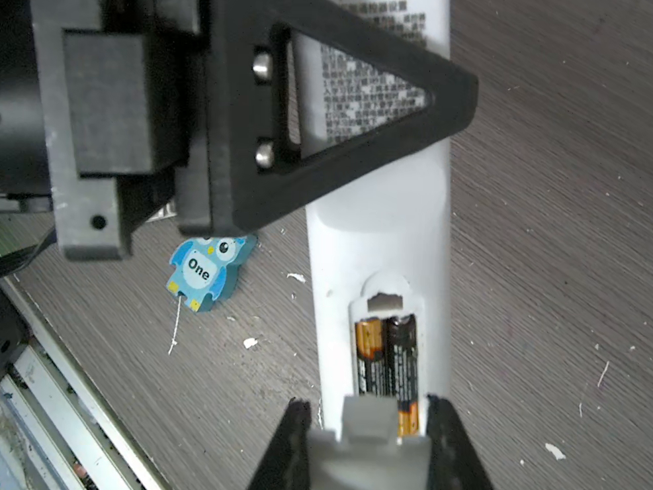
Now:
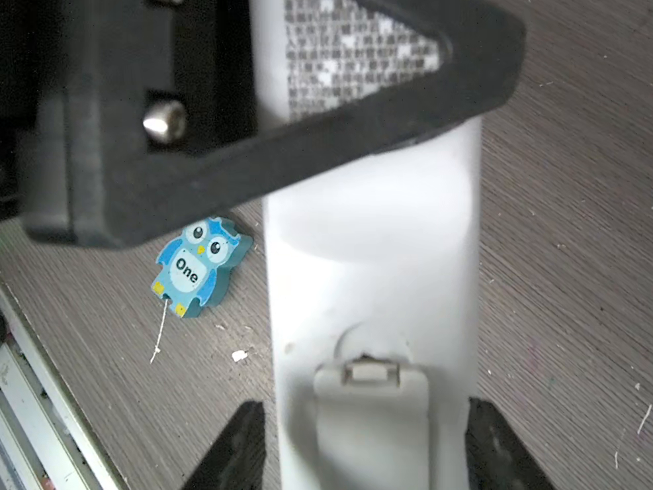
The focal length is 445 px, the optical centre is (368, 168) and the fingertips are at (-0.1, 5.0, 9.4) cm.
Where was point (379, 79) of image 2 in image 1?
[386, 113]
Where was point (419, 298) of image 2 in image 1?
[414, 252]
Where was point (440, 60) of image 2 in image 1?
[426, 100]
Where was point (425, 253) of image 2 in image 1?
[416, 223]
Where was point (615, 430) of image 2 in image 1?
[579, 384]
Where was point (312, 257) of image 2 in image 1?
[343, 232]
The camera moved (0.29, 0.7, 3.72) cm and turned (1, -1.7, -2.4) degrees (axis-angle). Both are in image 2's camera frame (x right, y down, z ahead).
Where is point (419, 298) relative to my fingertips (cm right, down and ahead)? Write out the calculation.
Same point in image 1: (414, 252)
Lens distortion: small, but non-square pixels can throw off triangulation
Depth ≈ 9.4 cm
Right of the camera ≈ 1.1 cm
Down from the camera ≈ 2.6 cm
From the fingertips = (right, down, depth) - fingertips = (1.1, 2.6, 9.4) - (-0.1, 5.0, 9.4) = (1.2, -2.4, 0.0) cm
Would the fingertips close on that exact spot? no
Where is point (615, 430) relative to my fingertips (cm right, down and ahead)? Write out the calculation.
Same point in image 1: (579, 384)
Lens distortion: small
Corrected for the turn = (579, 384) rotated by (-1, 1.7, 2.4) degrees = (588, 406)
Disparity in x = 588 - 615 = -27 px
Pixels from centre = 588 - 368 = 220 px
Depth = (focal length · move right - pixels from centre · move ahead) / disparity = (445 · 0.29 - 220 · 3.72) / (-27) = (129.05 - 818.4) / (-27) = -689.35 / (-27) = 25.5 cm
Right of the camera ≈ 14.3 cm
Down from the camera ≈ 14.0 cm
From the fingertips = (right, down, depth) - fingertips = (14.3, 14.0, 25.5) - (-0.1, 5.0, 9.4) = (14.4, 9.0, 16.1) cm
Would the fingertips close on that exact spot? no
